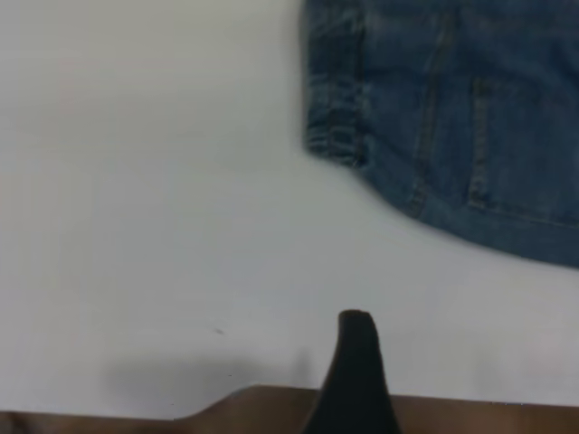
Check whether the distance from the camera to the brown strip at (x=469, y=417) exceeds 90 centimeters. Write 1 for yes and 0 for no. 0
Measure the straight-line distance from the spot at (x=14, y=34) to the brown strip at (x=469, y=417). 42.7 centimeters
Given the spot at (x=305, y=346) and the spot at (x=482, y=83), return the one closer to the camera. the spot at (x=305, y=346)
What depth would a depth sensor at the camera report for the spot at (x=7, y=221)? 37.4 centimeters
how far the spot at (x=49, y=182) from the spot at (x=482, y=83) 33.8 centimeters
For this image, determine the depth of the spot at (x=445, y=62). 44.4 centimeters
